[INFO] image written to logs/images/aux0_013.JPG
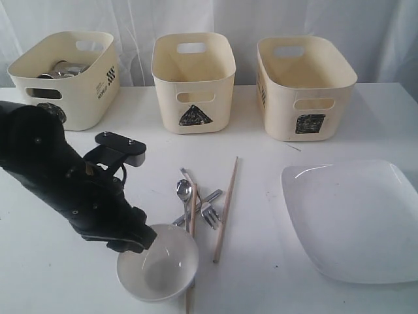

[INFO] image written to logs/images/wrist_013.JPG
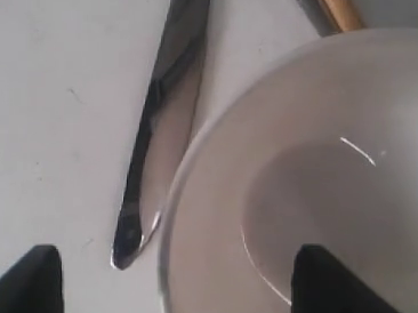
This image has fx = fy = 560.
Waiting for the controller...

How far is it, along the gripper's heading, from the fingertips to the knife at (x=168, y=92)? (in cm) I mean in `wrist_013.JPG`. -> about 7.8 cm
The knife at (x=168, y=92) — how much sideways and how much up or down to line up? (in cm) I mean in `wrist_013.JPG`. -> 0.3 cm left, 2.0 cm up
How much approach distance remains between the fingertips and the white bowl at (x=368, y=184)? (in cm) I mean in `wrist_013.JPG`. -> about 6.6 cm
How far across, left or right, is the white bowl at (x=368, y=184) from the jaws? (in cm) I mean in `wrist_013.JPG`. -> 6.2 cm right
